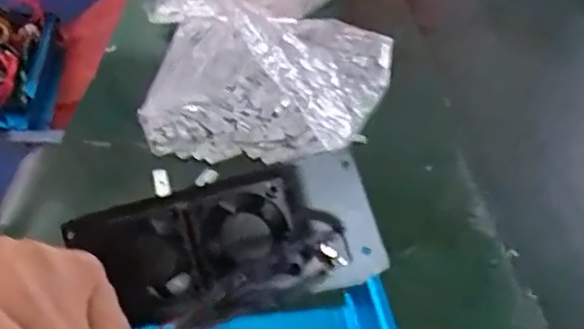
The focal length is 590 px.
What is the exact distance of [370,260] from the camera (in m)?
0.244

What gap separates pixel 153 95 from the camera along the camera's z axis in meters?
0.433

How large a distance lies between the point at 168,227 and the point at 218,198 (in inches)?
0.99

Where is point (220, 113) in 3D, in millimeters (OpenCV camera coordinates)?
(-53, -37, 435)

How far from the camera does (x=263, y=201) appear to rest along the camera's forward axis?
0.231 meters

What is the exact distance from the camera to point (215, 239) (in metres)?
0.238

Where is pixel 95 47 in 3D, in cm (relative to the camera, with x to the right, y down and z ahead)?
(-30.7, -18.1, 93.5)

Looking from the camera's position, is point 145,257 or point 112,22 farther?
point 112,22

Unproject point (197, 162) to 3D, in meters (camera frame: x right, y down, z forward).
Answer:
(-0.063, -0.001, 0.391)

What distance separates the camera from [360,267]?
245 mm

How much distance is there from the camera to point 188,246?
0.241 m

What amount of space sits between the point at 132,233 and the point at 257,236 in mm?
55

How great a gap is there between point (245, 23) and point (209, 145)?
84 millimetres

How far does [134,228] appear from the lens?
24.7cm

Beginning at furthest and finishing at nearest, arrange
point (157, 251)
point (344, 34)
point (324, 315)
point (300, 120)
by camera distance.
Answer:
point (344, 34) > point (300, 120) > point (324, 315) > point (157, 251)

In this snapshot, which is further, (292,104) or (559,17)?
(559,17)

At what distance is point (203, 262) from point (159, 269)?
0.067 ft

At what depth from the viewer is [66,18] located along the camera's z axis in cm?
95.6

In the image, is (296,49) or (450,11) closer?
(296,49)

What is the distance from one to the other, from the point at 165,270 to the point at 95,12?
2.452 feet

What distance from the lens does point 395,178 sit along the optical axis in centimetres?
43.1

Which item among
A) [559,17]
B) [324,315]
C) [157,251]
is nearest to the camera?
[157,251]

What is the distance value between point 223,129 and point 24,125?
0.360 metres
